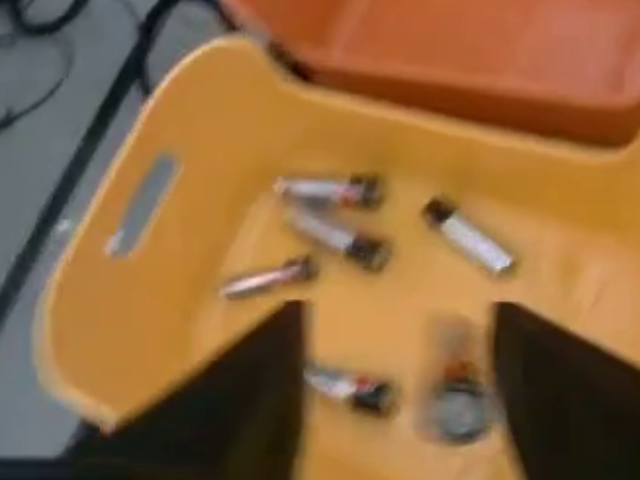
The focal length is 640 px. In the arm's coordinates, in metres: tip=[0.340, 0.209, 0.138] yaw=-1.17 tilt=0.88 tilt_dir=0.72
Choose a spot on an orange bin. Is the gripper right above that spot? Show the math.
Orange bin: at (517, 36)
Spot straight below the gripper: (520, 437)
Error right in the image ≈ 0.020 m
Error up in the image ≈ 0.172 m
Image right, in the arm's axes = (cos(yaw), sin(yaw)) = (cos(-1.17), sin(-1.17)) = (0.390, -0.921)
Image up, in the arm's axes = (-sin(yaw), cos(yaw)) = (0.921, 0.390)
Move = error right × image right + error up × image up = 0.020 × (0.390, -0.921) + 0.172 × (0.921, 0.390) = (0.166, 0.049) m
Target = tip + move = (0.340, 0.209) + (0.166, 0.049) = (0.506, 0.258) m
Length of the move = √(0.166² + 0.049²) = 0.173 m
Lined up (within 0.02 m)? 0.173 ≥ 0.02, so no
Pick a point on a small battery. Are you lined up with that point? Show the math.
Small battery: at (478, 247)
Spot straight below the gripper: (520, 437)
Error right in the image ≈ -0.007 m
Error up in the image ≈ 0.070 m
Image right, in the arm's axes = (cos(yaw), sin(yaw)) = (cos(-1.17), sin(-1.17)) = (0.390, -0.921)
Image up, in the arm's axes = (-sin(yaw), cos(yaw)) = (0.921, 0.390)
Move = error right × image right + error up × image up = -0.007 × (0.390, -0.921) + 0.070 × (0.921, 0.390) = (0.062, 0.034) m
Target = tip + move = (0.340, 0.209) + (0.062, 0.034) = (0.402, 0.243) m
Length of the move = √(0.062² + 0.034²) = 0.071 m
Lined up (within 0.02 m)? 0.071 ≥ 0.02, so no
